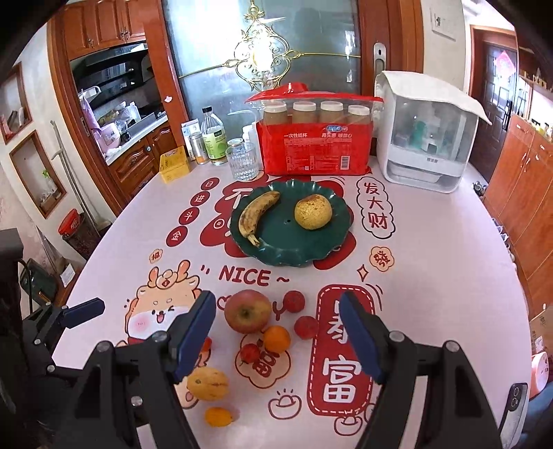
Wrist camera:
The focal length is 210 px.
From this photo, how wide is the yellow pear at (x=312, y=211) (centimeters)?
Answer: 7.0 cm
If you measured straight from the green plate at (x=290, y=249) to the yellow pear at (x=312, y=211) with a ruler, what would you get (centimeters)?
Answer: 7.7 cm
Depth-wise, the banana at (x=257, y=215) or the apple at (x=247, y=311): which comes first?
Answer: The apple
